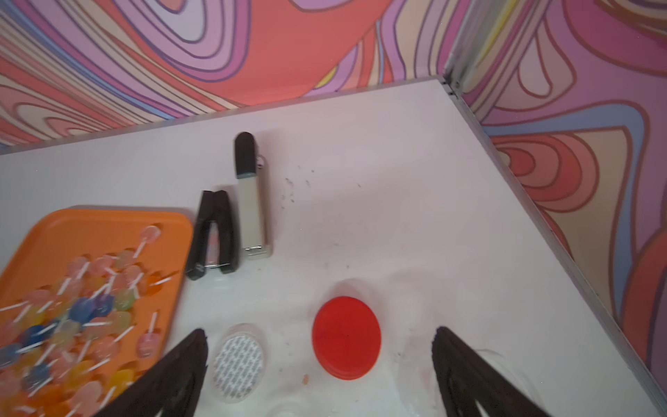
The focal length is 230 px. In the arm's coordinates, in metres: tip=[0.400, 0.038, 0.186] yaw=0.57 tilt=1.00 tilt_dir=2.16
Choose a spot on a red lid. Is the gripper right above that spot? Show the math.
Red lid: pixel (346, 337)
Where the gripper would land: (326, 350)
Error right in the image ≈ 0.019 m
Error up in the image ≈ 0.011 m
Image right, in the arm's axes = (cos(yaw), sin(yaw)) = (cos(0.57), sin(0.57)) = (0.842, 0.540)
Image up, in the arm's axes = (-sin(yaw), cos(yaw)) = (-0.540, 0.842)
Move = error right · image right + error up · image up = 0.019 · (0.842, 0.540) + 0.011 · (-0.540, 0.842) = (0.010, 0.020) m
New position = tip + move = (0.400, 0.038) + (0.010, 0.020) = (0.410, 0.058) m
Distance to move = √(0.010² + 0.020²) = 0.022 m
Lined up (within 0.02 m)? 0.022 ≥ 0.02, so no
